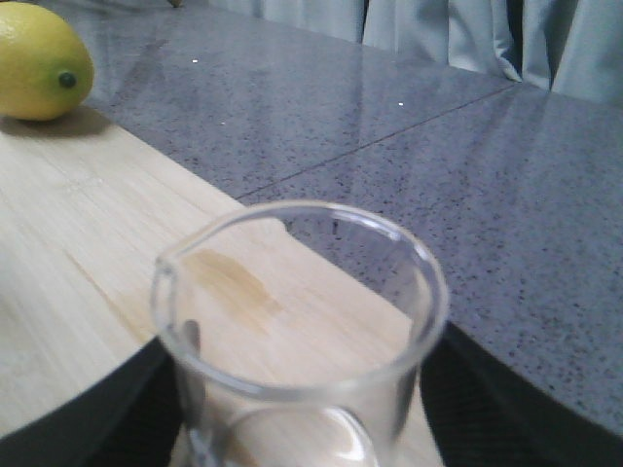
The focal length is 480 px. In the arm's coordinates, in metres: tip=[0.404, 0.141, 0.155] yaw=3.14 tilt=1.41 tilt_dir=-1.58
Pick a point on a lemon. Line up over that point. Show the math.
Lemon: at (46, 65)
Spot straight below the gripper: (316, 408)
Offset right in the image ≈ -0.137 m
Offset up in the image ≈ 0.175 m
Image right, in the arm's axes = (cos(yaw), sin(yaw)) = (cos(3.14), sin(3.14)) = (-1.000, 0.002)
Image up, in the arm's axes = (-sin(yaw), cos(yaw)) = (-0.002, -1.000)
Move = offset right × image right + offset up × image up = -0.137 × (-1.000, 0.002) + 0.175 × (-0.002, -1.000) = (0.137, -0.175) m
Goal = tip + move = (0.404, 0.141) + (0.137, -0.175) = (0.541, -0.034) m
Length of the move = √(0.137² + (-0.175)²) = 0.222 m
Lined up already (within 0.02 m)? 0.222 ≥ 0.02, so no
